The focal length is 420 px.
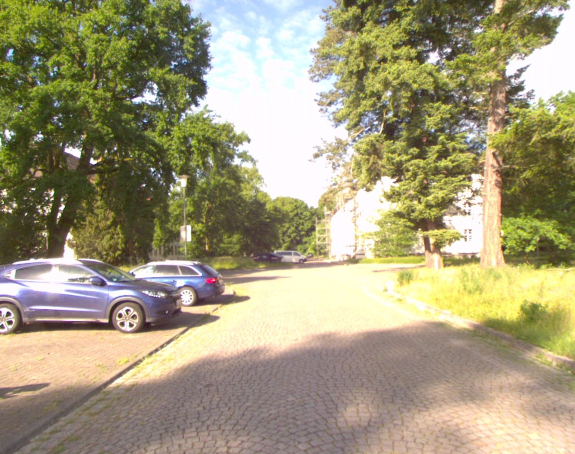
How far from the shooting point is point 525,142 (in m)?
17.4

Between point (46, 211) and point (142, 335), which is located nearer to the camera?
point (142, 335)

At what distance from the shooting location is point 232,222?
207 feet

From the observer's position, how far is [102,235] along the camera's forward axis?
152 feet

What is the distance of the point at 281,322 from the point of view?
9917 millimetres

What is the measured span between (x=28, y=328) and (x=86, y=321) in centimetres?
126

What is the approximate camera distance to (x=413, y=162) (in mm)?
19970

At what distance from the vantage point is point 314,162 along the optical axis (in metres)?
26.0

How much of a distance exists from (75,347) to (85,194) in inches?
770

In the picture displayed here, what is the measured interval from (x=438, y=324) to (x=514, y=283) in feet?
14.3

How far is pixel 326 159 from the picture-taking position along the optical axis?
27.1 m

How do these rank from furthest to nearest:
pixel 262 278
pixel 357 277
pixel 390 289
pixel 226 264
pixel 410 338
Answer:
pixel 226 264 → pixel 262 278 → pixel 357 277 → pixel 390 289 → pixel 410 338

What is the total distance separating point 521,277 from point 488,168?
8.27 m

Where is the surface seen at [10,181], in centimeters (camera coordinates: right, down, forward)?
(-2182, -352, 3365)

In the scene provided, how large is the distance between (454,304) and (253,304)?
6780 mm

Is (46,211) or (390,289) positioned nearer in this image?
(390,289)

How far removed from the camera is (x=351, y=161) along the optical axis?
25334mm

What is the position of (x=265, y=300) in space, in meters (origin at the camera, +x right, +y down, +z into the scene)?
(-0.75, 2.74, 15.10)

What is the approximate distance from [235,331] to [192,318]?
284 centimetres

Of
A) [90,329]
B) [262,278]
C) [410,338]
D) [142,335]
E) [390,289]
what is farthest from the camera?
[262,278]

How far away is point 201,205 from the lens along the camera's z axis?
61.3 metres

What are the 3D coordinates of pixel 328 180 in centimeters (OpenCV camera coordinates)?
(254, -277, 2523)

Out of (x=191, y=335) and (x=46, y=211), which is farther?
(x=46, y=211)
